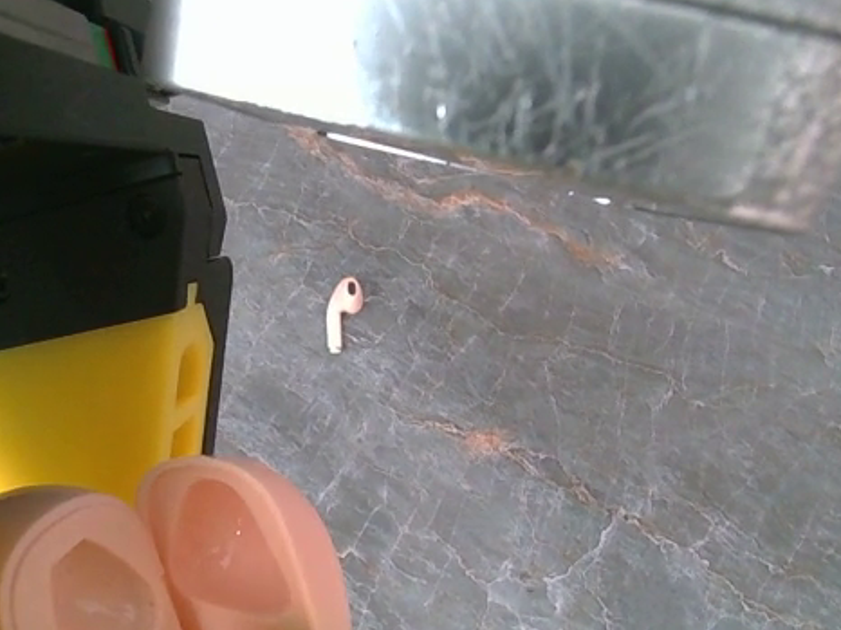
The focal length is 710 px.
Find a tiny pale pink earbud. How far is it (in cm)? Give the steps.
Location: (345, 302)
Edge pixels: (327, 342), (356, 281)
Apparent size = sqrt((356 - 327)^2 + (342 - 281)^2) = 68 px
Real size: about 2.9 cm
Distance from the camera = focal length * real size / apparent size = 710 * 2.9 / 68 = 30.3 cm
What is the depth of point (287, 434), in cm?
30.1
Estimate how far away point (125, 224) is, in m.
0.088
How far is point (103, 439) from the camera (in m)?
0.098
